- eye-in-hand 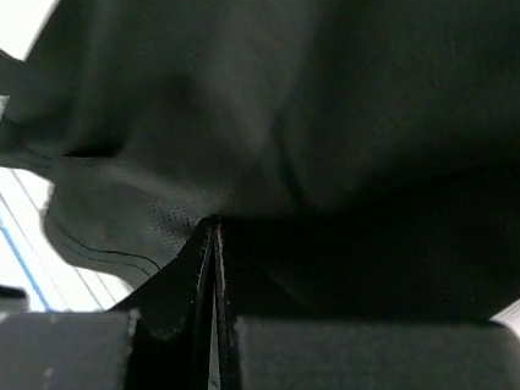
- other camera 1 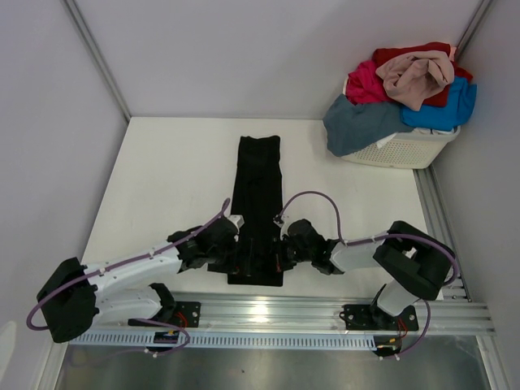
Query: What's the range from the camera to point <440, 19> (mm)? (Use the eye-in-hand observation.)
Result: approx. 97 millimetres
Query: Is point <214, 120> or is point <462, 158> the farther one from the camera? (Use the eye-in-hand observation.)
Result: point <214, 120>
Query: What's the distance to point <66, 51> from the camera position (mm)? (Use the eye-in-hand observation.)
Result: approx. 175 millimetres
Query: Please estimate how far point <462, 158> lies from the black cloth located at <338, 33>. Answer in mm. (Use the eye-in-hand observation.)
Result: approx. 39 millimetres
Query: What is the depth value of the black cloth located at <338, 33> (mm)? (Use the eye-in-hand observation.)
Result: approx. 109 millimetres
